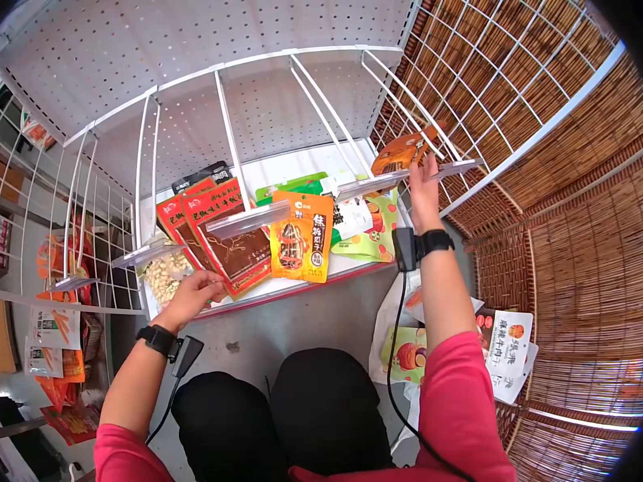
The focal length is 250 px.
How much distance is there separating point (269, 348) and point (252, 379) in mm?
116

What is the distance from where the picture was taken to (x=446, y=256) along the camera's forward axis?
34.1 cm

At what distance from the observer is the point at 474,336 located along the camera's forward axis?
25.5 centimetres

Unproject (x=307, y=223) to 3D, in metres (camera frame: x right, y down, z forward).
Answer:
(-0.031, -0.037, 0.531)

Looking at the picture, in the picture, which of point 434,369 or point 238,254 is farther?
point 238,254

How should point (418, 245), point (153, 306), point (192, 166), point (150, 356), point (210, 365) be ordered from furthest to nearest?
point (210, 365), point (192, 166), point (153, 306), point (418, 245), point (150, 356)

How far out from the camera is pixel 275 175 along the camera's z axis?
1.992ft

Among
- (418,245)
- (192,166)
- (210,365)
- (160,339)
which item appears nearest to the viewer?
(160,339)

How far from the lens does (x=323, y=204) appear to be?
55.1cm

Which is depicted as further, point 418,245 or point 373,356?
point 373,356

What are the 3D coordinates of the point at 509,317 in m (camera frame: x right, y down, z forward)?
(0.510, 0.200, 0.496)

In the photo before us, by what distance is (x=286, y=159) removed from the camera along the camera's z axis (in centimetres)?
62.6

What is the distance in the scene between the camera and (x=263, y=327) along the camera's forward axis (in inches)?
26.07

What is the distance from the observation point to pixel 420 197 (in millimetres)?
376

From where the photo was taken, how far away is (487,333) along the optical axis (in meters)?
0.502

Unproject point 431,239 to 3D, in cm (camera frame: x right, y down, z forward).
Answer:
(17.3, -0.3, 36.1)

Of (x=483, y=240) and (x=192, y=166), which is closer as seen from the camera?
(x=192, y=166)

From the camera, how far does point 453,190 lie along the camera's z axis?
0.643 m

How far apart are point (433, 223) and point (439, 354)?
202 millimetres

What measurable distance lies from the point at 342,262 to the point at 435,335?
0.291 m

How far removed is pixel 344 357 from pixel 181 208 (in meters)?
0.449

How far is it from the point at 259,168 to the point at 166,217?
10.60 inches

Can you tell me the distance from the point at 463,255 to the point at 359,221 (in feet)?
1.702
